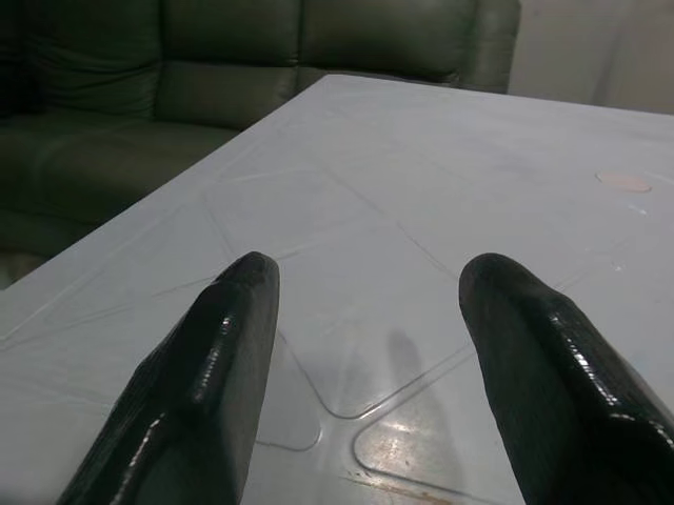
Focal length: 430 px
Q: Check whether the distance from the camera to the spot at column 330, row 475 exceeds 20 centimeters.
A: No.
